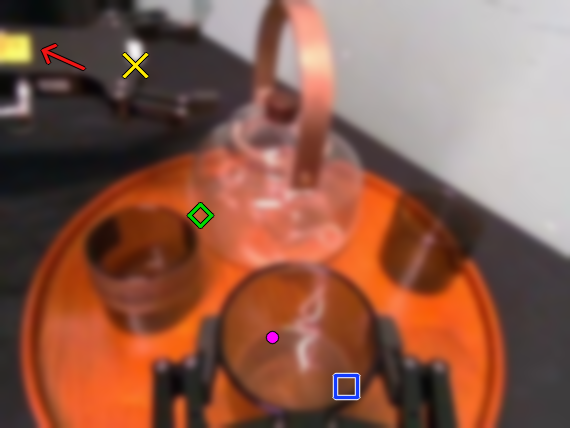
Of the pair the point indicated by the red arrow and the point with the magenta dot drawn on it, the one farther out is the point indicated by the red arrow.
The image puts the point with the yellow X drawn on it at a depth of 289 mm.
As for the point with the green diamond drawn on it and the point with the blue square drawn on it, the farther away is the point with the green diamond drawn on it.
